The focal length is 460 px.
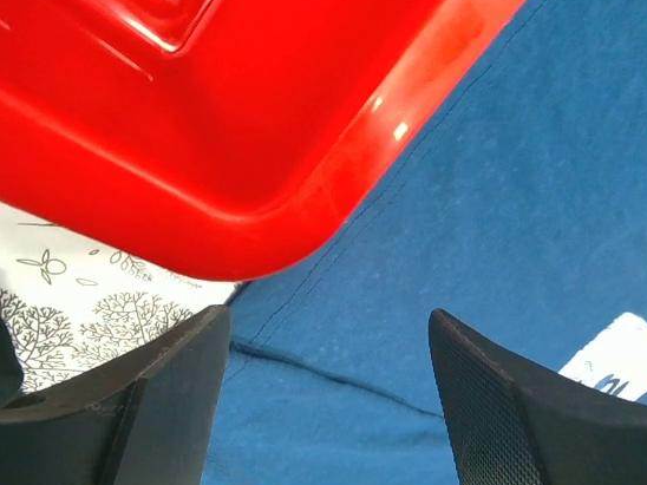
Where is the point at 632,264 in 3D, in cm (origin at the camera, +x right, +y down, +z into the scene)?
(19.7, 1.4, 28.9)

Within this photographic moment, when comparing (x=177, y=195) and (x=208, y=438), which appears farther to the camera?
(x=208, y=438)

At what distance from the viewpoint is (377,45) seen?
0.234ft

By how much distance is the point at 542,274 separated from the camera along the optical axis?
254 mm

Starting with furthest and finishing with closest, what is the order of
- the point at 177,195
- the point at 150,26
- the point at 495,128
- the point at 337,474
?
1. the point at 337,474
2. the point at 495,128
3. the point at 150,26
4. the point at 177,195

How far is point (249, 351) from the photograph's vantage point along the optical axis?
0.645 feet

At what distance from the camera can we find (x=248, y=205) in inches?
2.85

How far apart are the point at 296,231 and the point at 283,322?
0.408 ft

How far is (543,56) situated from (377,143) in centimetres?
13.7

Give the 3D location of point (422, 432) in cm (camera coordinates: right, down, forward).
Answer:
(6.3, 12.2, 29.1)

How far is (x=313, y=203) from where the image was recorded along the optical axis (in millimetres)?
75

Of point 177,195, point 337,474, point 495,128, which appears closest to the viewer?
point 177,195

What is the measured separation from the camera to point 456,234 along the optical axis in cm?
20.8

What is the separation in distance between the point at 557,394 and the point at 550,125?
0.495 feet

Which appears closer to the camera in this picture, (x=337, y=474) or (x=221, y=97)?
(x=221, y=97)

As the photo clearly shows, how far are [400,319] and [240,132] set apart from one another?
0.516 ft

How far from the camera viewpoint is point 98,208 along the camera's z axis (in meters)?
0.06

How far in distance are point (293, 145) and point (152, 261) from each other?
0.03 m

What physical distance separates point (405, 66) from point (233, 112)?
4.0cm

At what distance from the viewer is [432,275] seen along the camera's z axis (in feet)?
0.71

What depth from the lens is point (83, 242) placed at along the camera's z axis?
14.5 cm

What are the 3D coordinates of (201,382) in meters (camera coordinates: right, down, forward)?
(-0.032, 0.037, 0.120)

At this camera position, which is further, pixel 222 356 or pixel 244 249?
pixel 222 356
